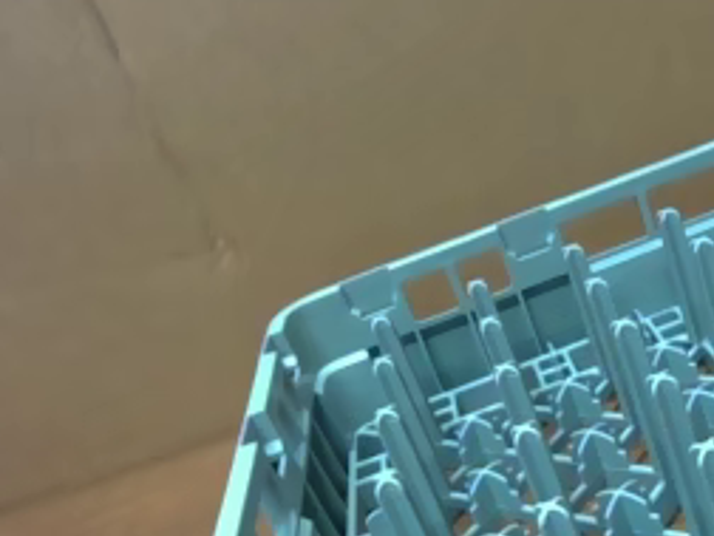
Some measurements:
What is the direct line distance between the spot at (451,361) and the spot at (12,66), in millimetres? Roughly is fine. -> 309 mm
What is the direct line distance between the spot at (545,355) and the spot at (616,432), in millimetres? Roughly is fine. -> 84 mm
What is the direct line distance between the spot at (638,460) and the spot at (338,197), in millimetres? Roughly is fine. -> 269 mm
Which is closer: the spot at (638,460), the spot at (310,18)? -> the spot at (638,460)
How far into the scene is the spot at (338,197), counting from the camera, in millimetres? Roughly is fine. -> 605 mm
